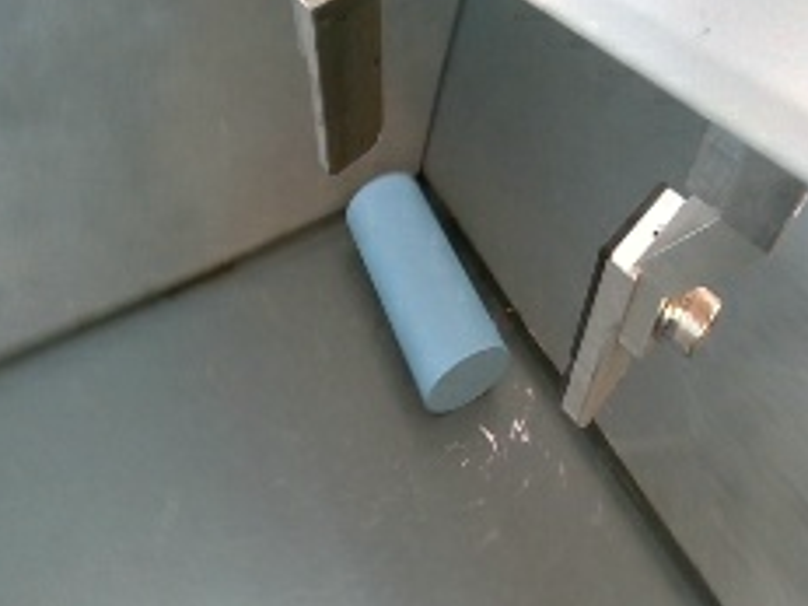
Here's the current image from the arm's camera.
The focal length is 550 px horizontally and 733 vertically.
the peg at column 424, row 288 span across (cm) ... 4
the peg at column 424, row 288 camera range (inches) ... 10
